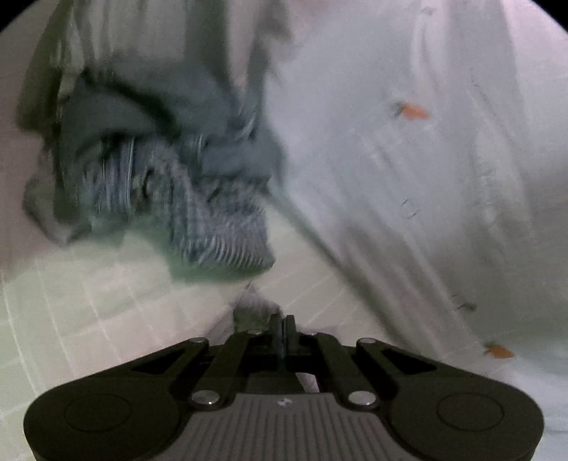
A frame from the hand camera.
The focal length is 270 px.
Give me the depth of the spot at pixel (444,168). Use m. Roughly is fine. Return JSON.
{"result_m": 0.36}
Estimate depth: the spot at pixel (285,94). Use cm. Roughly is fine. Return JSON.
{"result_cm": 40}
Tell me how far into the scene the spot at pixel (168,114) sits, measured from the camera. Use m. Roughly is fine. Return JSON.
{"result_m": 0.24}
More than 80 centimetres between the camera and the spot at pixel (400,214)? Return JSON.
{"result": false}
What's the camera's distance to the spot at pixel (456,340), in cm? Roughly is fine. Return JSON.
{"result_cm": 39}
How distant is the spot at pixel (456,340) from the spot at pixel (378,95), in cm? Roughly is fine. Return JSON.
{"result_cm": 46}
